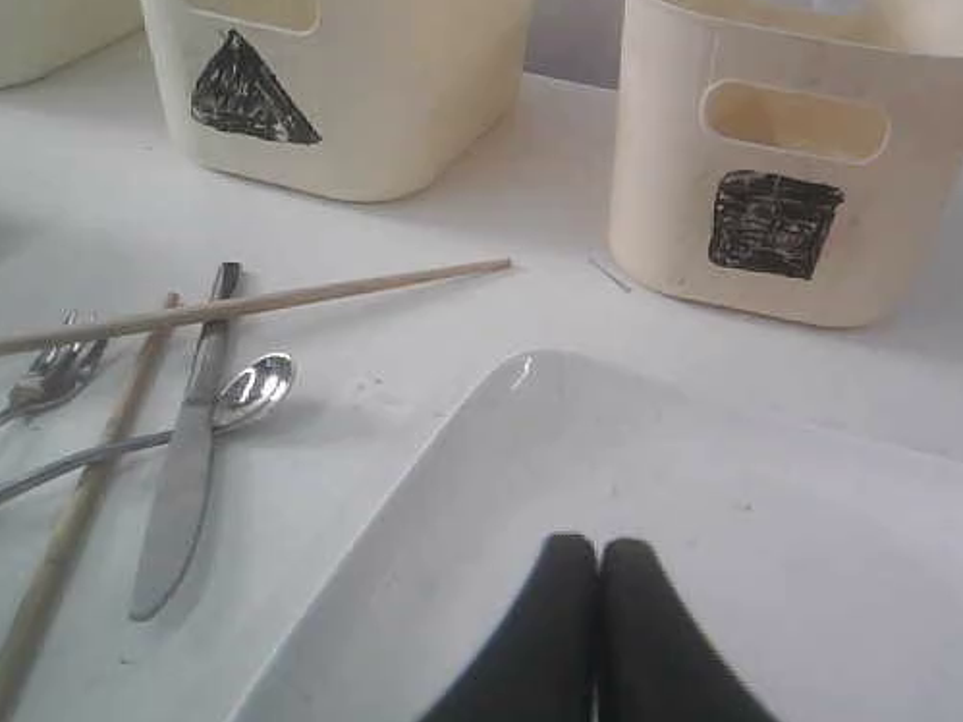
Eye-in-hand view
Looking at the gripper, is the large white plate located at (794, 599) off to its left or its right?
right
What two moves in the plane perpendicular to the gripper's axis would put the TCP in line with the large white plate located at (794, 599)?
0.07 meters to the right, 0.12 meters down
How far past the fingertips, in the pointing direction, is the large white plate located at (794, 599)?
0.18 meters
